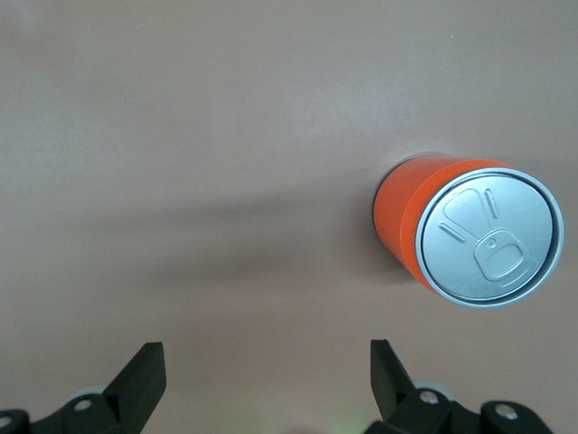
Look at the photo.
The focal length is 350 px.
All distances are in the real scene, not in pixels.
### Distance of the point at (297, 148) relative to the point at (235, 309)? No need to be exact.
about 12in

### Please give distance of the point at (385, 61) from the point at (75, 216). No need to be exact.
about 23in

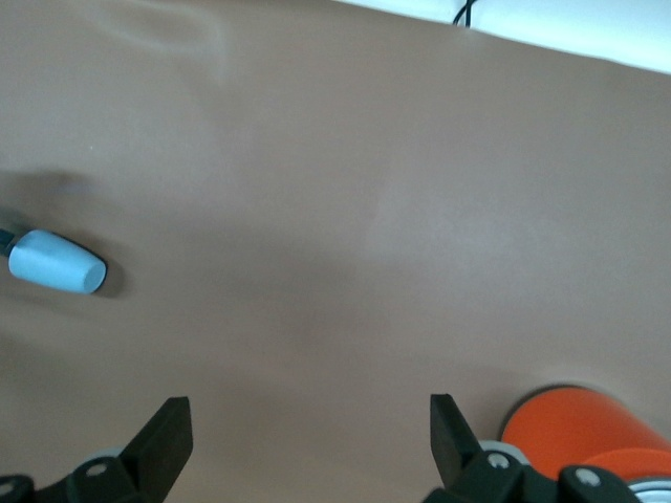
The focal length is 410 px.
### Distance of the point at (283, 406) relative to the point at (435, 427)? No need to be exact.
about 20in

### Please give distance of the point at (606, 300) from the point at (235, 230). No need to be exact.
about 21in

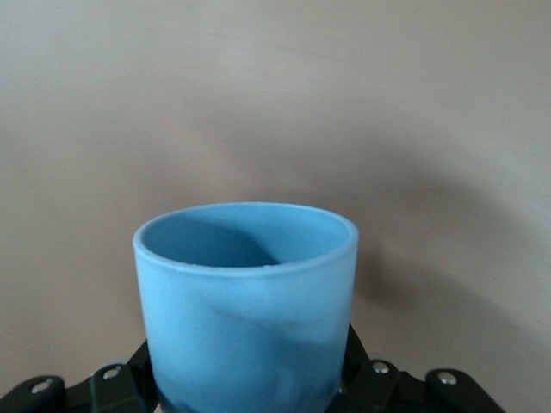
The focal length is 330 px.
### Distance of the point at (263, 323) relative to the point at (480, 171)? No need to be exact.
about 6in

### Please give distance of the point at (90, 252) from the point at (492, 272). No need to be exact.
about 13in

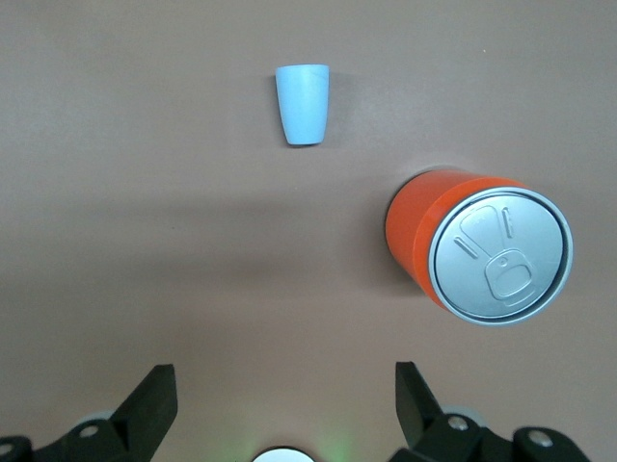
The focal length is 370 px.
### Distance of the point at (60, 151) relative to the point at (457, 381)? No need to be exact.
about 31in

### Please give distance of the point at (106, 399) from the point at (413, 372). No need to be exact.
about 29in

